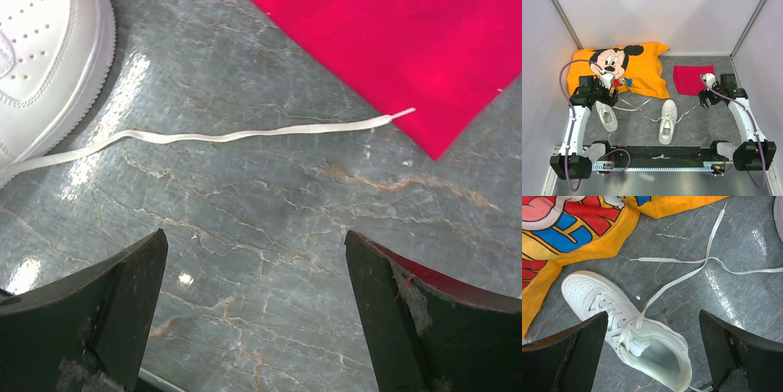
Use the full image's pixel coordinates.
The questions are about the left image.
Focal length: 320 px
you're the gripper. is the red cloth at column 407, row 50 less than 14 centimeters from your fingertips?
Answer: No
